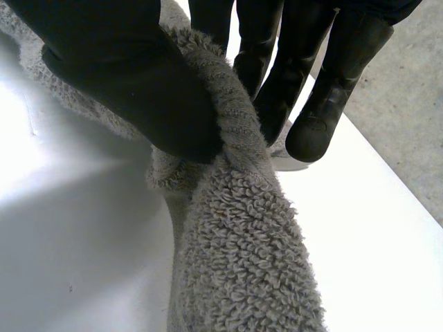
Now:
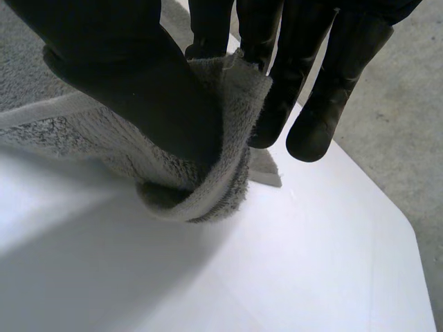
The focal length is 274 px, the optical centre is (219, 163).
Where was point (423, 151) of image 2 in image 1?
out of view
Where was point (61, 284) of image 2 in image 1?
out of view
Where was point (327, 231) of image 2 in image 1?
[399, 281]
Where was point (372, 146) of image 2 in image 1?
[432, 175]
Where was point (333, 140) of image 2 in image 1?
[388, 165]
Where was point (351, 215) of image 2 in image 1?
[417, 259]
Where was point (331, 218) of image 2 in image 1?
[399, 264]
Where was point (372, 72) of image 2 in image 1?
[442, 96]
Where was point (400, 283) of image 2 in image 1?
out of view
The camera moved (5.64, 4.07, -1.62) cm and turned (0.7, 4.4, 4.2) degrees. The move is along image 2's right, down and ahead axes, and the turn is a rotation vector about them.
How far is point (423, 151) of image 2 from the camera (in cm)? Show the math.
Same point in image 1: out of view, so can't triangulate
Depth by eye ≈ 57.5 cm
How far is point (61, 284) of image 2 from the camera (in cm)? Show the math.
Same point in image 1: out of view, so can't triangulate
Depth by eye ≈ 14.0 cm
